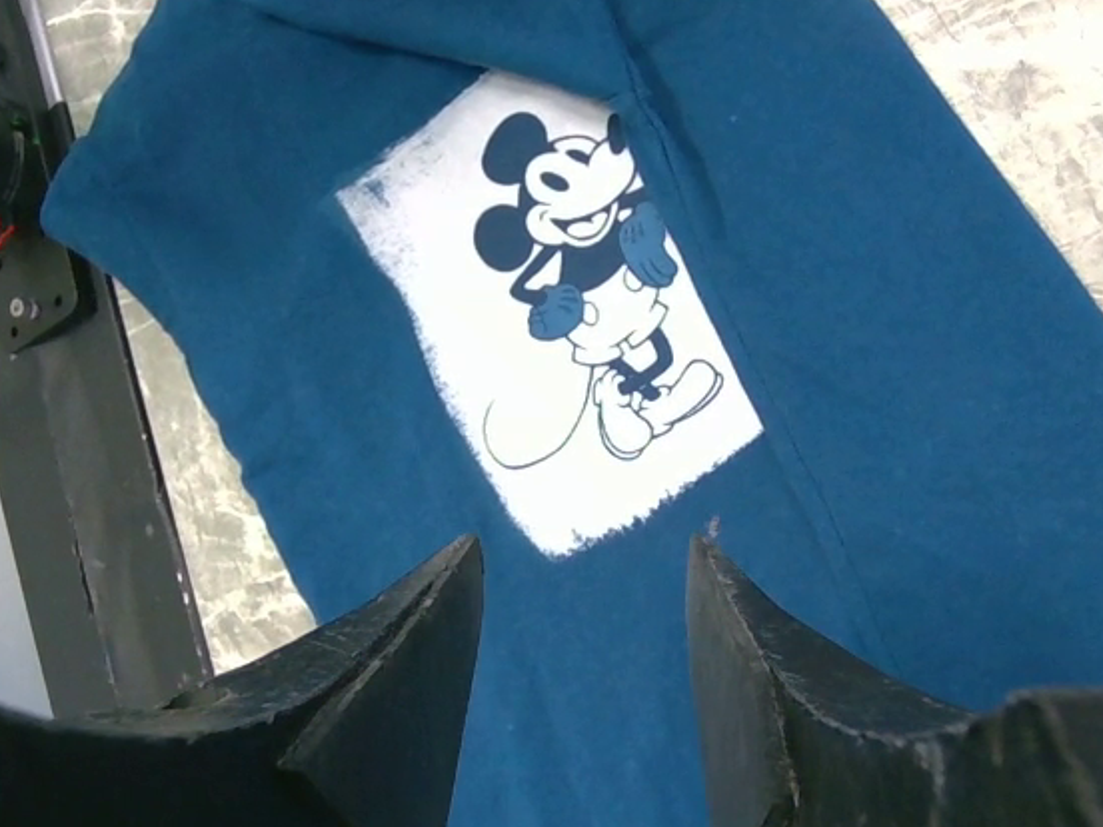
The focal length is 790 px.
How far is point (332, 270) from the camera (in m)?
0.332
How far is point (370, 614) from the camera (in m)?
0.106
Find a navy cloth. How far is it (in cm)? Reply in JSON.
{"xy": [964, 486], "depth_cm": 24.0}
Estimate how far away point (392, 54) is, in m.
0.319
